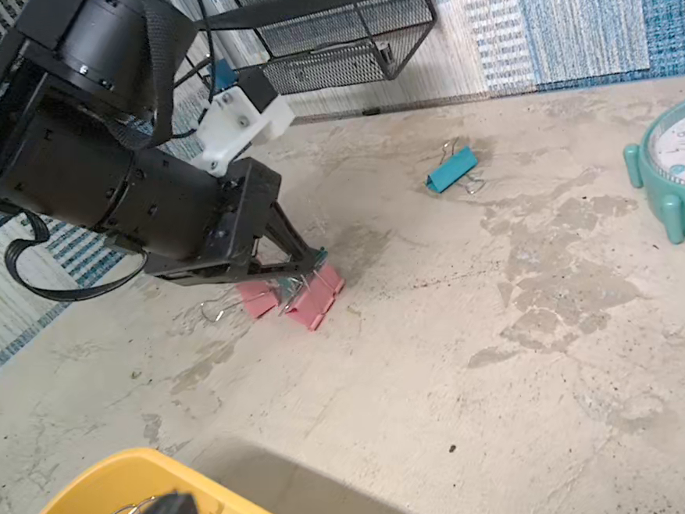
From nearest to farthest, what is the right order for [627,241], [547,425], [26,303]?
[547,425], [627,241], [26,303]

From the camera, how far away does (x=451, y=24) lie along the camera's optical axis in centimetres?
62.0

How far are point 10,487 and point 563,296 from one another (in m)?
0.467

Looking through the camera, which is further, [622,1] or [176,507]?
[622,1]

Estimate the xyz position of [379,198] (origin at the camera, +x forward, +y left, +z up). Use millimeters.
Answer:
(561, -44, 59)

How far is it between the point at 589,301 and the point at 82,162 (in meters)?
0.305

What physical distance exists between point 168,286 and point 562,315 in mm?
460

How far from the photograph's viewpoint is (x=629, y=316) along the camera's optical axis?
11.79 inches

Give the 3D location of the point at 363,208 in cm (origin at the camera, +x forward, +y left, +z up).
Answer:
(56.2, -2.7, 4.9)

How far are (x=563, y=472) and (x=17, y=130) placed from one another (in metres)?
0.313

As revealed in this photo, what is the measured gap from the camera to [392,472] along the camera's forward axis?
1.024 ft

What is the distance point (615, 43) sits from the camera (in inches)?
20.14

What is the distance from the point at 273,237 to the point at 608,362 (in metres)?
0.246

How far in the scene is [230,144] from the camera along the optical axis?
380 mm

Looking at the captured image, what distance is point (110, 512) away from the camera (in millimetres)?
343

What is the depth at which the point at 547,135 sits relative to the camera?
49.0cm

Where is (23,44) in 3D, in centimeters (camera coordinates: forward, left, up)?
(28.6, 15.0, 9.7)

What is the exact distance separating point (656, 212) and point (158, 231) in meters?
0.327

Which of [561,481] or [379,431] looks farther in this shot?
[379,431]

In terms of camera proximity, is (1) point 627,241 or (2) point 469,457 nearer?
(2) point 469,457

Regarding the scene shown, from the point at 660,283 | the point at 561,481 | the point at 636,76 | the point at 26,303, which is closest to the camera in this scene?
the point at 561,481

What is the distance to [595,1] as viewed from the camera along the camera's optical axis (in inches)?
19.72

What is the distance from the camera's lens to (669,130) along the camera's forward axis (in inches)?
13.73
